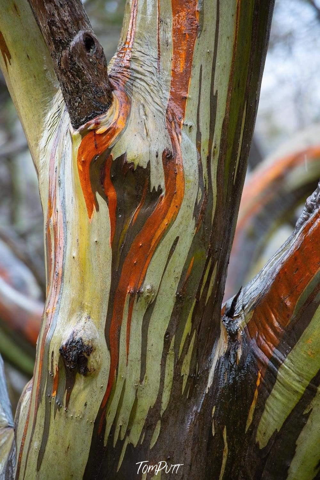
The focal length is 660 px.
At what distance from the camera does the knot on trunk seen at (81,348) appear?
1172 millimetres.
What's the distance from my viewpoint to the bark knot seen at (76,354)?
1170 millimetres.
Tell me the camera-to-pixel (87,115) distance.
1195 millimetres.
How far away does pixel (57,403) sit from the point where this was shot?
1198 millimetres.
